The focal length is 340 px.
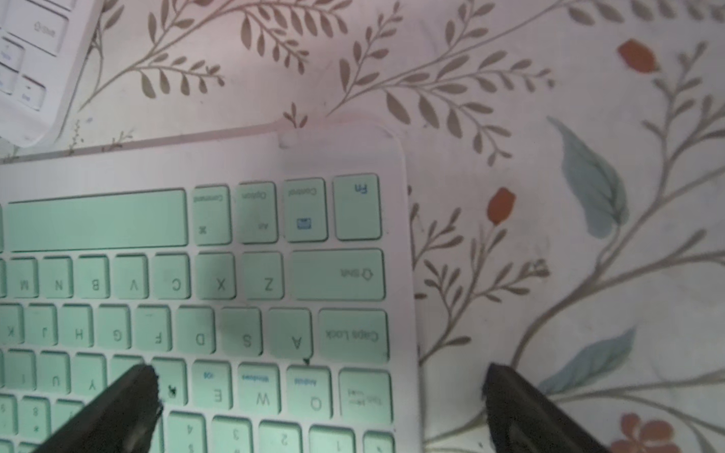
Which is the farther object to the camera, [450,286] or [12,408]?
[12,408]

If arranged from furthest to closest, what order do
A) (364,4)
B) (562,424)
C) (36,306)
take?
(36,306), (364,4), (562,424)

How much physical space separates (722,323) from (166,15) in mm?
189

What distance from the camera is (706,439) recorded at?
10.5 centimetres

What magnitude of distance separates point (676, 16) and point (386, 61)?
0.075 m

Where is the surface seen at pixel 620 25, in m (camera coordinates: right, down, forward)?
(0.069, -0.052, 0.098)

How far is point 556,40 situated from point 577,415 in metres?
0.098

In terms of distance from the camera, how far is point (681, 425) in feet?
0.346

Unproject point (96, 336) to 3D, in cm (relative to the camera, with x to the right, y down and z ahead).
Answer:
(-10.4, 4.0, 12.5)

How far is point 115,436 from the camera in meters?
0.077

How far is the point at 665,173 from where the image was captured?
100 mm

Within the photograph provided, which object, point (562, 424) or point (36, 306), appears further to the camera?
point (36, 306)

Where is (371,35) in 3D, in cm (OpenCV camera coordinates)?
(0.2, -5.7, 10.4)

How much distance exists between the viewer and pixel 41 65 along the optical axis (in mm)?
118

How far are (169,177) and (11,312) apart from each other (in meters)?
0.092

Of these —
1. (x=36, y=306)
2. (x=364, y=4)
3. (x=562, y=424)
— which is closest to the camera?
(x=562, y=424)

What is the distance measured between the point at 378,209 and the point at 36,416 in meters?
0.160

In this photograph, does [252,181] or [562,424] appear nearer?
[562,424]

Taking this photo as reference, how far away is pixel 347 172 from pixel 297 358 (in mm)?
60

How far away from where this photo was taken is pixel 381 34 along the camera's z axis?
10.4 cm

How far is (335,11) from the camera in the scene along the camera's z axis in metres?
0.105

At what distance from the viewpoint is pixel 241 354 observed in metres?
0.118

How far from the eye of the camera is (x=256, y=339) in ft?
0.384
